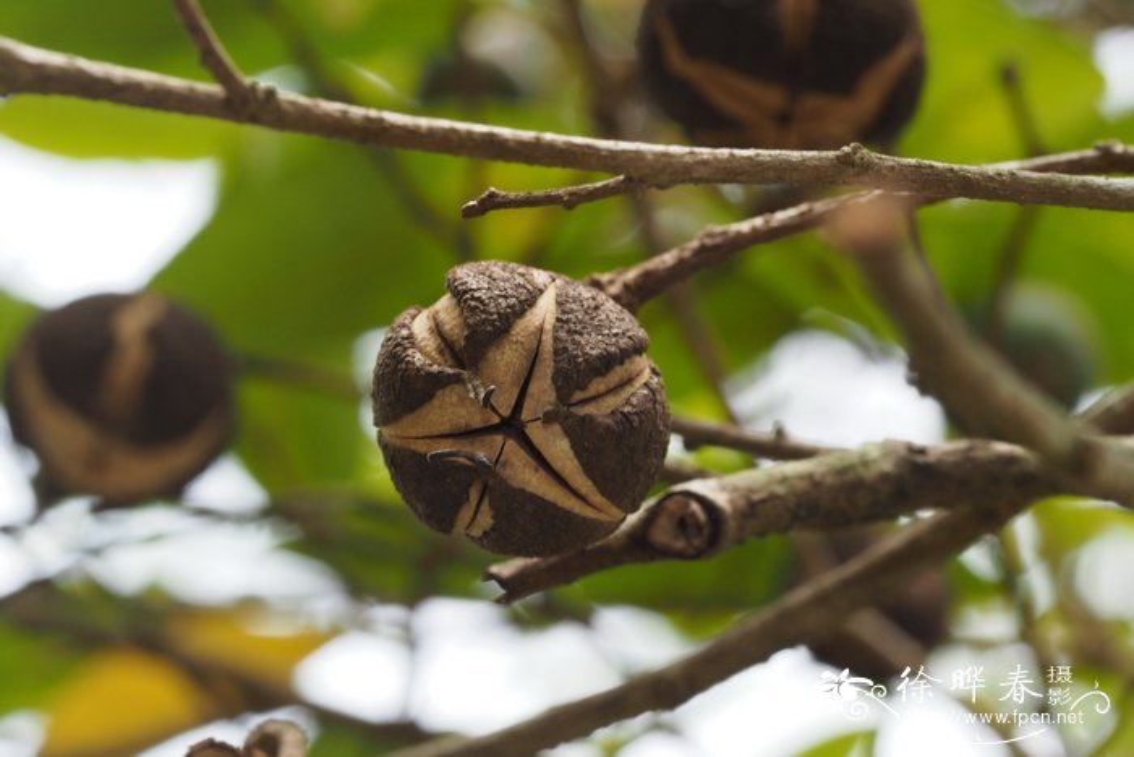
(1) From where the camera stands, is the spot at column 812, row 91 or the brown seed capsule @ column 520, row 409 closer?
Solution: the brown seed capsule @ column 520, row 409
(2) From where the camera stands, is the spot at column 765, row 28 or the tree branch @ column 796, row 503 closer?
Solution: the tree branch @ column 796, row 503
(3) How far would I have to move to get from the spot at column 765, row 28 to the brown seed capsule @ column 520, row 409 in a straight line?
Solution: approximately 11.5 cm
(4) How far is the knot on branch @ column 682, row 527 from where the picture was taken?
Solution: approximately 32.8 cm
